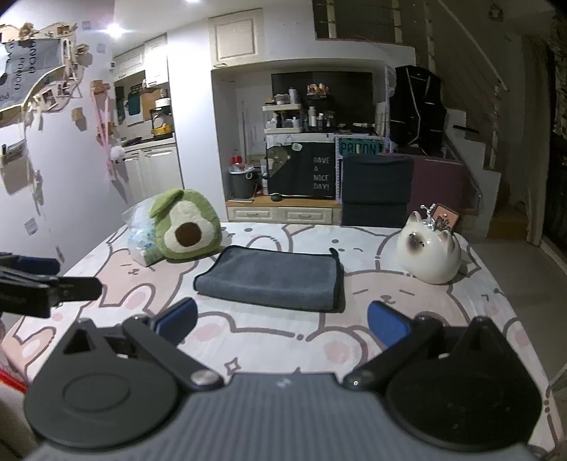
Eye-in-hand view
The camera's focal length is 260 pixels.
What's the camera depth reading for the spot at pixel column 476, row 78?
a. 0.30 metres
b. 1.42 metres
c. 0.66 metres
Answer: b.
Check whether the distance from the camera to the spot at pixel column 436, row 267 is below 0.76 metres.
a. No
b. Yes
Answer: b.
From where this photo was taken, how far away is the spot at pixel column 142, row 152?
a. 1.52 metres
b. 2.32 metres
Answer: b.
